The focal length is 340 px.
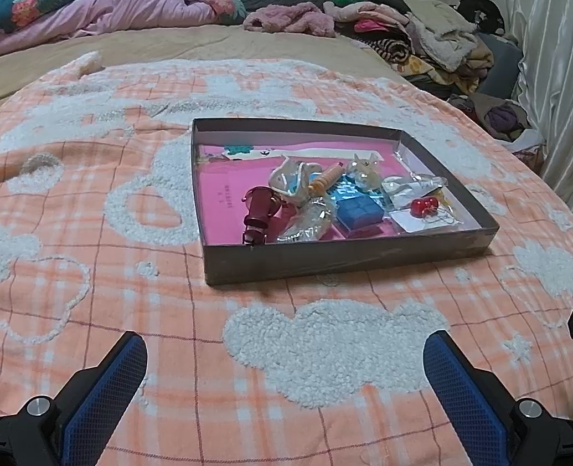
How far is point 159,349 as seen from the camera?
0.205 metres

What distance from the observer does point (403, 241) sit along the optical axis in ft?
0.903

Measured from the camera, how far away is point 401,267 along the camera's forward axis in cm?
30.6

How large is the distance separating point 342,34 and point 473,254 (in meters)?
1.725

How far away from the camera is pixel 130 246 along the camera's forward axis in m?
0.264

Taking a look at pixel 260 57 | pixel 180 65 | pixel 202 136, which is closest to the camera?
pixel 202 136

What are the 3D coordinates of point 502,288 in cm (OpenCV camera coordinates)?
(22.7, 5.7, 30.2)

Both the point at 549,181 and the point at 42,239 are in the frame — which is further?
the point at 549,181

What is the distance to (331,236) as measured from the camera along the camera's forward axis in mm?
314

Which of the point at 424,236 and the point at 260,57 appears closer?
the point at 424,236

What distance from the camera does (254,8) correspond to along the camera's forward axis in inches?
66.82

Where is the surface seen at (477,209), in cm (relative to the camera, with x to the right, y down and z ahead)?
(21.9, -2.8, 34.7)

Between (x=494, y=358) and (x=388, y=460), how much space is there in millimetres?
136

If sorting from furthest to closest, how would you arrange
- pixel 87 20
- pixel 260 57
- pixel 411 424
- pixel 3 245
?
pixel 87 20, pixel 260 57, pixel 3 245, pixel 411 424

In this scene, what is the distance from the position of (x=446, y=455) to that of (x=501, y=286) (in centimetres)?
19.9

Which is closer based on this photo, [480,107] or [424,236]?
[424,236]

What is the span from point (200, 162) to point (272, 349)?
0.238 meters

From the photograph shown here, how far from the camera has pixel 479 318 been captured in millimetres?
272

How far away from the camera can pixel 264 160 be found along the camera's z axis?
0.401 meters

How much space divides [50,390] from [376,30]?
1.833m

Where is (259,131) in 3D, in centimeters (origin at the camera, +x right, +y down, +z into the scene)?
(-3.3, -12.9, 42.0)

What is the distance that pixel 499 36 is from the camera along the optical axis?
1529 millimetres

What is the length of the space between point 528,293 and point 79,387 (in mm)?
394
